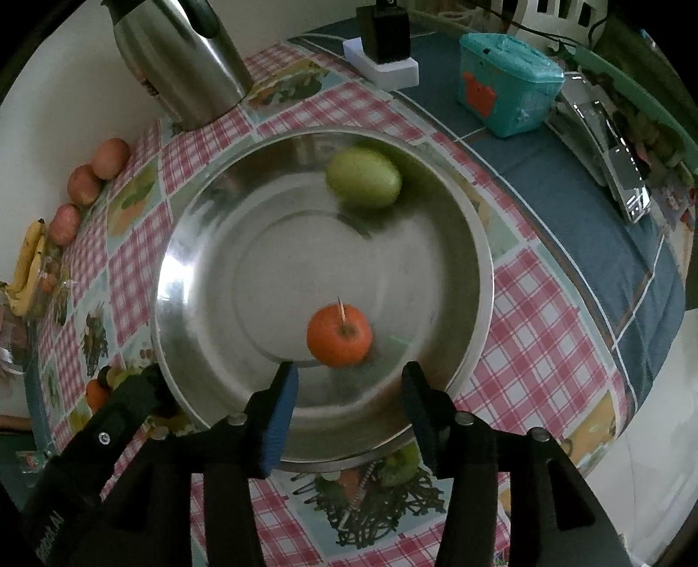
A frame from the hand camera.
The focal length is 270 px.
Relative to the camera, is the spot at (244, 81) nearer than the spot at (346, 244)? No.
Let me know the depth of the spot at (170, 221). Around 22.3 centimeters.
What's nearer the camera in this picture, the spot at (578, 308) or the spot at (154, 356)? The spot at (578, 308).
